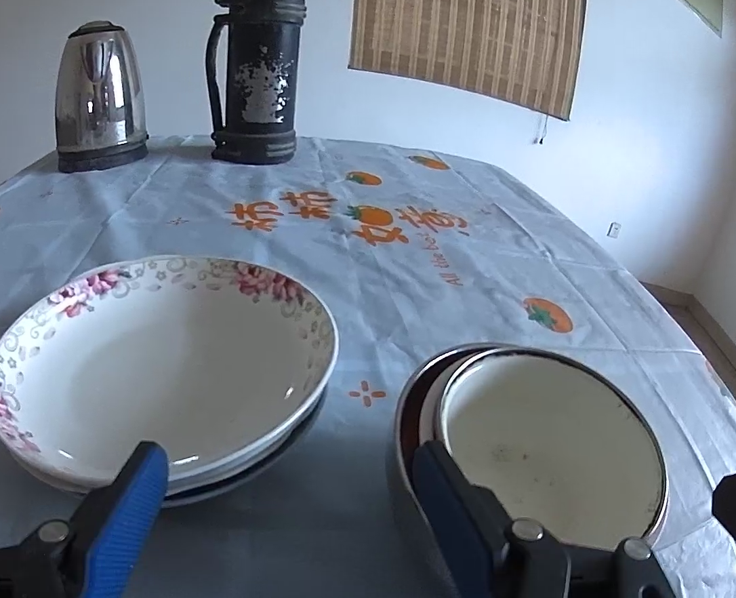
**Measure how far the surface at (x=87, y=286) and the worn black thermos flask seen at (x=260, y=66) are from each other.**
about 444 mm

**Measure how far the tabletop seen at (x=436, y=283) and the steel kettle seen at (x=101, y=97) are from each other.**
about 559 mm

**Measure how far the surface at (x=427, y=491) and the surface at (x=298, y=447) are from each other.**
about 113 mm

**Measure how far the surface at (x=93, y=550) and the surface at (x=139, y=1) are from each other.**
about 2078 mm

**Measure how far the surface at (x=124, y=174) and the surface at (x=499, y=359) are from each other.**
about 557 mm

